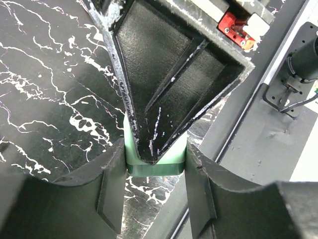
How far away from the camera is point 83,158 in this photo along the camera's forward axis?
1.001ft

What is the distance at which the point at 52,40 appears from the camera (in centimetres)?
33.8

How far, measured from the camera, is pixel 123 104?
32.8 cm

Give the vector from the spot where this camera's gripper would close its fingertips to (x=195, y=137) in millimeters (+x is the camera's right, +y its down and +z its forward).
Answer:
(63, 8, 180)

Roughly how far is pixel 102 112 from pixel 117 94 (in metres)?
0.041

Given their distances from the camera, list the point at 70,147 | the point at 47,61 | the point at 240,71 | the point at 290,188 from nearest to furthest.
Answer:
1. the point at 290,188
2. the point at 240,71
3. the point at 70,147
4. the point at 47,61

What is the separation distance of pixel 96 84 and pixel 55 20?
14.4 centimetres

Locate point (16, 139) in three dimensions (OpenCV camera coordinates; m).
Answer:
(-0.224, 0.029, 0.301)

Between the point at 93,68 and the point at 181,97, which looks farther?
the point at 93,68

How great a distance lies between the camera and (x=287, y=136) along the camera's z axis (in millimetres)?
342

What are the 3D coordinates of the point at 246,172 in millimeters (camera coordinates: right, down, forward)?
(145, 86, 323)

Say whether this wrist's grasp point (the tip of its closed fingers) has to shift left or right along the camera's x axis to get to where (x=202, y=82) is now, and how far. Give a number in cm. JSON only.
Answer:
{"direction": "right", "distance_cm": 2.3}

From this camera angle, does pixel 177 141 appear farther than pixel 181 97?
Yes

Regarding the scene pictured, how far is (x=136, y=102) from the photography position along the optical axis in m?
0.102

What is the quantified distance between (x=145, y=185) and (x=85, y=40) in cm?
27.3

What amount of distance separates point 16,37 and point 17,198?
40.3 centimetres

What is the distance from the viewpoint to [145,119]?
0.351 feet

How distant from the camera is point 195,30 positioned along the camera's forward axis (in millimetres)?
77

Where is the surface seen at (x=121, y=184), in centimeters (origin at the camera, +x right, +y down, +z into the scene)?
(-2.2, 3.6, 11.2)

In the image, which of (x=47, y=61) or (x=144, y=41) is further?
(x=47, y=61)

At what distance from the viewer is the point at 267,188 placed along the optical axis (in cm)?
4.1

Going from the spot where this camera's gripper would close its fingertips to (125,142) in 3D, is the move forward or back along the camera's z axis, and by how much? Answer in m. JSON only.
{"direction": "back", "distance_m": 0.023}

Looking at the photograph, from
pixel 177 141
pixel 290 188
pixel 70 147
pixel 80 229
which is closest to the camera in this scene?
pixel 290 188

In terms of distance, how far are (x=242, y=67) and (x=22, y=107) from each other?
0.345 meters

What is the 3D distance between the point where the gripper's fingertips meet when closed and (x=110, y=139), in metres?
0.183

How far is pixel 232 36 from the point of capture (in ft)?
0.280

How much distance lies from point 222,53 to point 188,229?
293 millimetres
